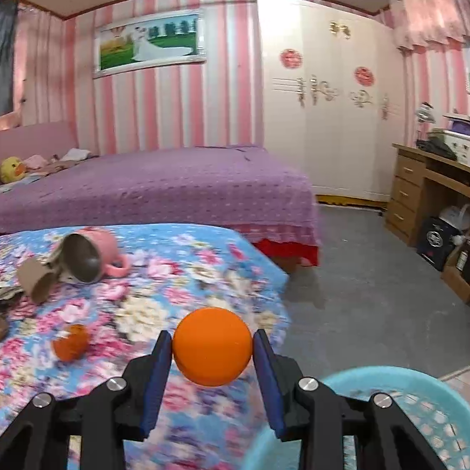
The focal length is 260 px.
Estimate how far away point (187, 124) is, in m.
2.529
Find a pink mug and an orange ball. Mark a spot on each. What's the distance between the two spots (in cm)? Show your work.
Pink mug: at (76, 259), depth ≈ 35.2 cm
Orange ball: at (211, 340), depth ≈ 11.6 cm
Difference across the image ≈ 20.8 cm
Depth difference = 35.2 - 11.6 = 23.6 cm
Straight-line distance = √(difference across the image² + depth difference²) = √(20.8² + 23.6²) = 31.5 cm
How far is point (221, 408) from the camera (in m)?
0.184
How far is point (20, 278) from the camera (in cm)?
28.9
